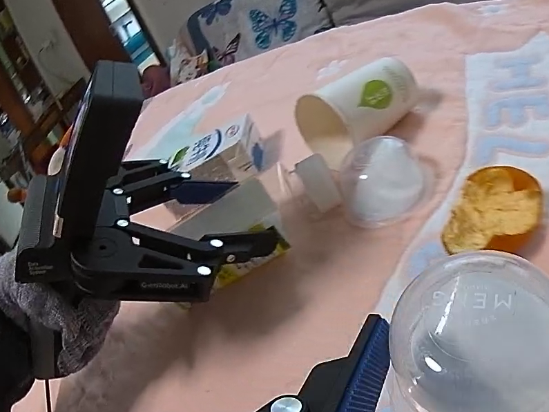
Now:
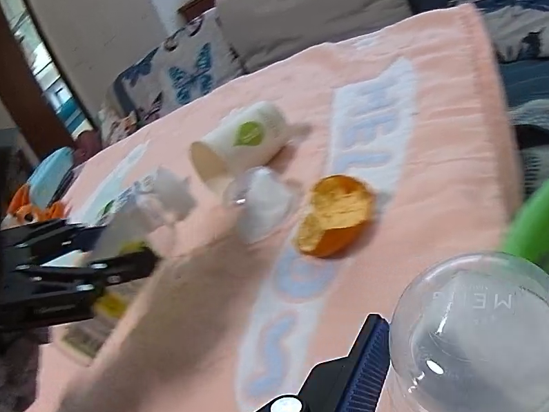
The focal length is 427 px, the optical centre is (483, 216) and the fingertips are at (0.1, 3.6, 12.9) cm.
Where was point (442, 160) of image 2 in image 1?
out of view
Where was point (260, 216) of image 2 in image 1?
[387, 197]
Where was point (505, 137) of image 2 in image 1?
out of view
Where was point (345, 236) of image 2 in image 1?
[515, 243]
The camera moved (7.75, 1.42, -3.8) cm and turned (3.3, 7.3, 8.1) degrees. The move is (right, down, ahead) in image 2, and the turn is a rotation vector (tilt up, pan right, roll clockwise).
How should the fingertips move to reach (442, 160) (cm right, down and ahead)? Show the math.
In image 1: out of view, so can't triangulate
Depth ≈ 30.8 cm
Right of the camera = (x - centre x) * depth / focal length = (442 - 483) * 30.8 / 427 = -3.0 cm
Down from the camera = (y - centre y) * depth / focal length = (160 - 216) * 30.8 / 427 = -4.0 cm
From the fingertips = (right, down, depth) - fingertips = (-3.0, -4.0, 30.8) - (0.1, 3.6, 12.9) = (-3.1, -7.6, 17.9) cm
Between the fingers? no
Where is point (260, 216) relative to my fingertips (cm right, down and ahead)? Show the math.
In image 1: (387, 197)
Lens distortion: too large to triangulate
Depth ≈ 30.6 cm
Right of the camera ≈ -17.7 cm
Down from the camera ≈ 0.0 cm
From the fingertips = (right, down, depth) - fingertips = (-17.7, 0.0, 30.6) - (0.1, 3.6, 12.9) = (-17.8, -3.6, 17.7) cm
Between the fingers? no
